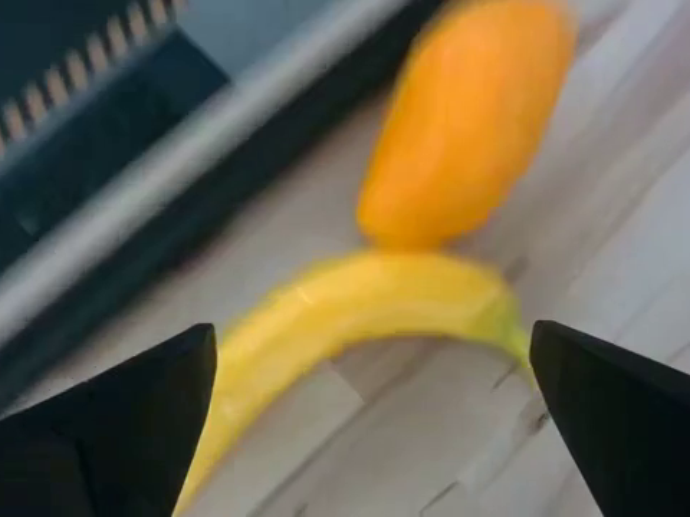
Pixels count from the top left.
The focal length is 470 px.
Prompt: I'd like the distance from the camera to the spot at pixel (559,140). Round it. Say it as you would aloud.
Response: twenty-one centimetres

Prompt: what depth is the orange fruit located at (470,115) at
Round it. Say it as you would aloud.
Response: seventeen centimetres

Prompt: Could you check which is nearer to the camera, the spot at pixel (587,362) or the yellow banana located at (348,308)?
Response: the spot at pixel (587,362)

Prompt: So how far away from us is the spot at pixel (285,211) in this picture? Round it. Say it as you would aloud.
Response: twenty-one centimetres

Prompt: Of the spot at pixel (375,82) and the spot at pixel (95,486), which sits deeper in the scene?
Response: the spot at pixel (375,82)

